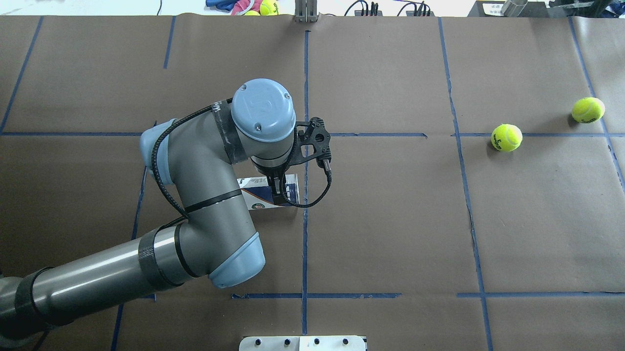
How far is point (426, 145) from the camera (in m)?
0.892
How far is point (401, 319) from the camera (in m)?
0.740
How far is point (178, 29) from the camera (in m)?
1.010
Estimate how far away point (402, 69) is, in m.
0.974
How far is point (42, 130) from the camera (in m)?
0.893
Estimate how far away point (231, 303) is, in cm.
75.1
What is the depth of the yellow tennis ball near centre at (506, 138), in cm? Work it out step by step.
True span ≈ 6.9 cm
Opposite edges: (506, 124), (506, 151)
Apparent span = 151 − 124 = 27 px
Focal length ≈ 340 px
Distance from the camera = focal length × true span ÷ apparent span = 340 × 6.9 ÷ 27 = 86.9 cm
